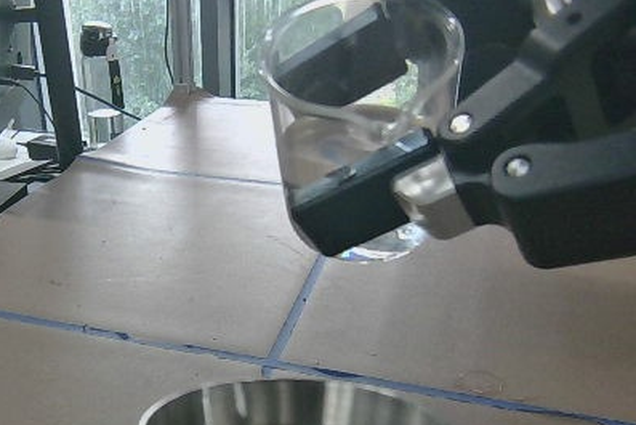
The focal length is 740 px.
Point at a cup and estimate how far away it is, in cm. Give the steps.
Location: (359, 71)
Opposite edges: (273, 118), (457, 22)
Span in pixels = √((457 − 273)² + (118 − 22)²) = 208 px
Real span ≈ 5.0 cm
Distance = focal length × real span / span in pixels = 740 × 5.0 / 208 = 17.8 cm
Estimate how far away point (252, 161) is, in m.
1.070
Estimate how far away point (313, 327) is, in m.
0.670
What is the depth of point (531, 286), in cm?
73.4
